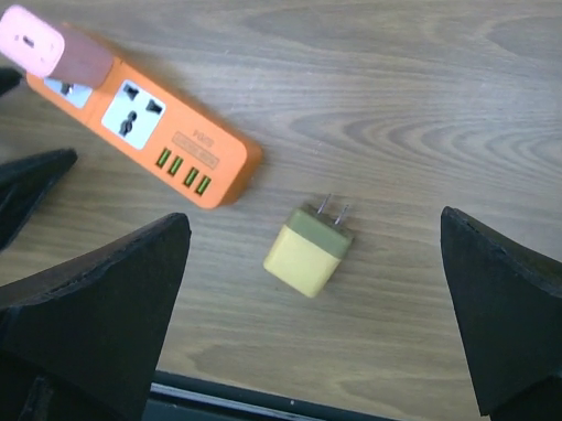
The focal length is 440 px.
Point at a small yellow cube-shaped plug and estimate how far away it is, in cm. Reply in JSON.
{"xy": [312, 243], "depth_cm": 26.3}
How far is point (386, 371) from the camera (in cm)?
28.5
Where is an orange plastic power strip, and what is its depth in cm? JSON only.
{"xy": [175, 140], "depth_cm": 26.9}
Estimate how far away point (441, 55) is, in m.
0.28
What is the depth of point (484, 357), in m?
0.11
